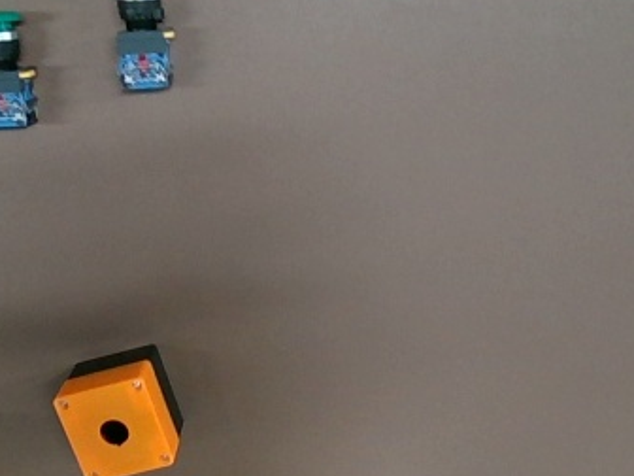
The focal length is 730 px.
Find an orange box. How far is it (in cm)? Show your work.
Pixel: (116, 405)
Endpoints: (100, 358), (138, 473)
Size in pixels = sqrt((138 - 100)**2 + (473 - 358)**2) = 121 px
Real size ~ 9.7 cm
Depth = focal length * real size / size in pixels = 730 * 9.7 / 121 = 58.5 cm
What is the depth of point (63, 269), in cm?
57.7
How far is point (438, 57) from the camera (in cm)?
52.9
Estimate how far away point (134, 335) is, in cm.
59.7
